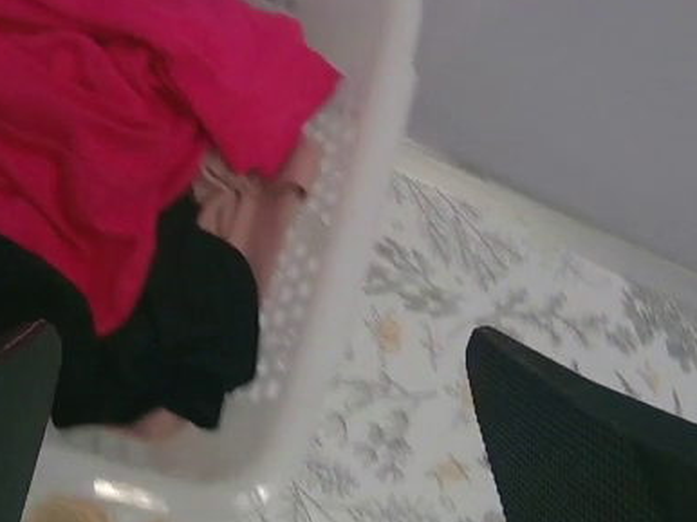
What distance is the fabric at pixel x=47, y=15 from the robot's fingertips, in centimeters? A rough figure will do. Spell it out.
nineteen centimetres
